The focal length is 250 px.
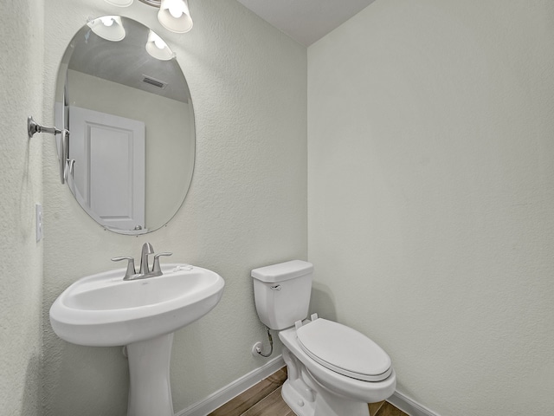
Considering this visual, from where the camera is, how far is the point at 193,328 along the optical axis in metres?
1.26

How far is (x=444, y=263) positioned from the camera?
120 cm

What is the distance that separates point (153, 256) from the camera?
44.9 inches

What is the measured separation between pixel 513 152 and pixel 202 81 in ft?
4.85

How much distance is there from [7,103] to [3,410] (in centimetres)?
61

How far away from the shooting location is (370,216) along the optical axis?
58.0 inches

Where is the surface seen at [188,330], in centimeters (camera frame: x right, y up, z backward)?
(-45, -62, -124)

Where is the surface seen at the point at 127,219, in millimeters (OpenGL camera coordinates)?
(-670, -52, -1104)

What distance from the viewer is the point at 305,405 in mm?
1309

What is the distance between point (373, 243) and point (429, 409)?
33.8 inches

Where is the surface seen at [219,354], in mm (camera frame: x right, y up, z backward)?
(-320, -816, -1367)

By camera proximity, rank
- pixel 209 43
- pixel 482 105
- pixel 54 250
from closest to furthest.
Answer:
pixel 54 250
pixel 482 105
pixel 209 43

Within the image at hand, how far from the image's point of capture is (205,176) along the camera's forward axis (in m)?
1.32

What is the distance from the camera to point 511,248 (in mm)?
1026

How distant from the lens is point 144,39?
1147mm

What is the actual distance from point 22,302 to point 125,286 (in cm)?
38

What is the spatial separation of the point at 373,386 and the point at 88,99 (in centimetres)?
165

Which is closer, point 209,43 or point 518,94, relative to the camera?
point 518,94

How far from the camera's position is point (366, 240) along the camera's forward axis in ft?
4.90

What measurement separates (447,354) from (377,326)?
344mm

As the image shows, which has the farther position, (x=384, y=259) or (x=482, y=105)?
(x=384, y=259)

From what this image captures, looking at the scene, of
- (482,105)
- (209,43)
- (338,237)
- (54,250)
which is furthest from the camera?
(338,237)
